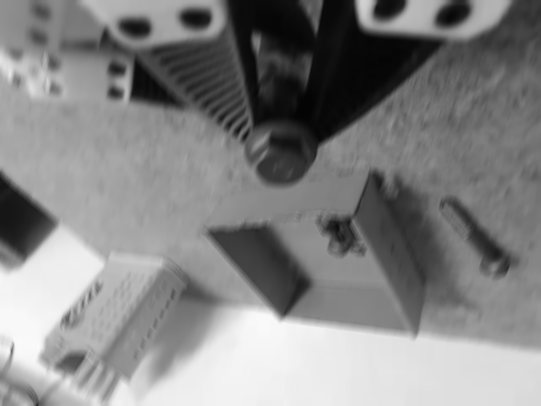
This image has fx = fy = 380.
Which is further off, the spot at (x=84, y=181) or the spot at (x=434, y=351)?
spot at (x=84, y=181)
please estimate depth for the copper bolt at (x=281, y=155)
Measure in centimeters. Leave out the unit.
11.0
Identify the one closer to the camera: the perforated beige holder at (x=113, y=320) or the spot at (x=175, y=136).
spot at (x=175, y=136)
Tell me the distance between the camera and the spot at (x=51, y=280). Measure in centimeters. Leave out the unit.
88.0
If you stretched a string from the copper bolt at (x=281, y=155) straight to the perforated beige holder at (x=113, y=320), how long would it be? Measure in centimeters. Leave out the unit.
49.7
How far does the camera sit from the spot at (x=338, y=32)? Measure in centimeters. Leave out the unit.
8.2
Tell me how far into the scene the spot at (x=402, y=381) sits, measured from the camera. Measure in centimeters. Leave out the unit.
41.1
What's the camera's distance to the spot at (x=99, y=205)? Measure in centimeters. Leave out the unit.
52.5
